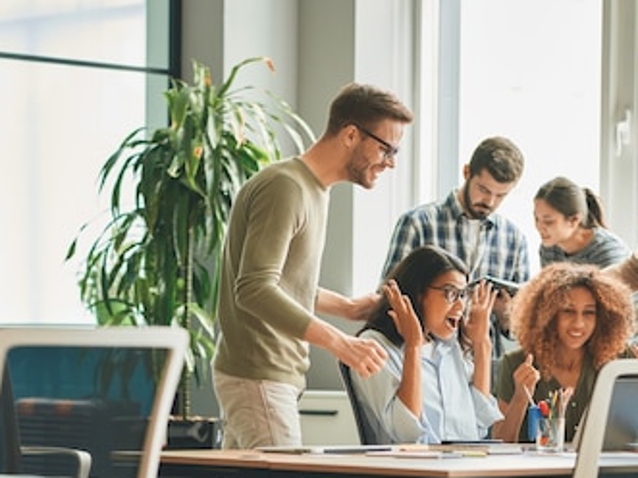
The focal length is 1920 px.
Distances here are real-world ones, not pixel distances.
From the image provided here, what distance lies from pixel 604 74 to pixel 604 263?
5.02 ft

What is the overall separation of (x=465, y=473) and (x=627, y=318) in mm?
1316

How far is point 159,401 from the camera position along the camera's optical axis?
117 inches

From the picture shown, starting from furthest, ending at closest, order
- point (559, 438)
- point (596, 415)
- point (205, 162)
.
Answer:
point (205, 162) → point (559, 438) → point (596, 415)

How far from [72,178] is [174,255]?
2.74 ft

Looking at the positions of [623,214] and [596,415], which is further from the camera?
[623,214]

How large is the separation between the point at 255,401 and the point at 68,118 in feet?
11.3

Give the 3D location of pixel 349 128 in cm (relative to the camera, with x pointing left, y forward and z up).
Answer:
(-9, 529, 31)

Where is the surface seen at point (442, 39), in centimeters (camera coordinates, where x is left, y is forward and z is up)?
(-56, 874, 91)

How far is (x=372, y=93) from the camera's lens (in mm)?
5334

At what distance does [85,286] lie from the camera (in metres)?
7.95

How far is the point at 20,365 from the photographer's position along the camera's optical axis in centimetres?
275

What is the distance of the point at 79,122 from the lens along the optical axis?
8.34 meters

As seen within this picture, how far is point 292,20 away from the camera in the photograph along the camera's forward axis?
8619 millimetres

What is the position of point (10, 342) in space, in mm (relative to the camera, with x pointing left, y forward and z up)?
(438, 2718, -146)

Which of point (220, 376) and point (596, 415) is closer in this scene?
point (596, 415)

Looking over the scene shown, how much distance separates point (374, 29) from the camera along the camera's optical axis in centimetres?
847

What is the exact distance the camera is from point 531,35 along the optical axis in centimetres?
831

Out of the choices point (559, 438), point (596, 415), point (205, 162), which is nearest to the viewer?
point (596, 415)

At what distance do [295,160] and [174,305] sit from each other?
256cm

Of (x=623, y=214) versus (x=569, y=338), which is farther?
(x=623, y=214)

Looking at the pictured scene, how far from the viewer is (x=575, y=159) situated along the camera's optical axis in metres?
8.08

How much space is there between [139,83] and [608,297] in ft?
11.9
